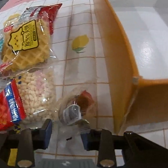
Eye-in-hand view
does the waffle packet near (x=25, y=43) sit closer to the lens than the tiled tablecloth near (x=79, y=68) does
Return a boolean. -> True
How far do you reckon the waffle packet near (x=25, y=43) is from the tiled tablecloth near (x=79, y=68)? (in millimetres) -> Around 89 mm.
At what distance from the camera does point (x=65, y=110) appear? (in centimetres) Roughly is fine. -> I'd say 13 cm.
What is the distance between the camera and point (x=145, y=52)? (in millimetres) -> The depth is 217 mm.
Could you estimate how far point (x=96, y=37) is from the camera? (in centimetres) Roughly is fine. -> Its depth is about 25 cm.
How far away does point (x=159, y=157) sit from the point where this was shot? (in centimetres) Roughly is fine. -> Close to 6 cm.
